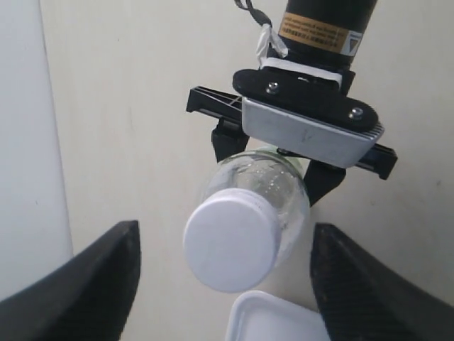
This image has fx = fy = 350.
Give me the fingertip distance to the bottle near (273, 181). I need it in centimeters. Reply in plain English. The gap between the jaw tips and the bottle near (273, 181) is about 7.1 centimeters.
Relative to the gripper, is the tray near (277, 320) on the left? no
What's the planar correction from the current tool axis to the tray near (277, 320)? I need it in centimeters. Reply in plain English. The in-plane displacement from the gripper axis to the tray near (277, 320) amounts to 5.0 centimeters to the right and 21.1 centimeters down.
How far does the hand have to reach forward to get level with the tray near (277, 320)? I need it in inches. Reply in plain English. The axial distance from the jaws to the tray near (277, 320) is 6.9 inches.
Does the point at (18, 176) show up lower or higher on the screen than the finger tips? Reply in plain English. In the picture, the point at (18, 176) appears higher than the finger tips.
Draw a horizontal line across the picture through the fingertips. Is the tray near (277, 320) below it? Yes.
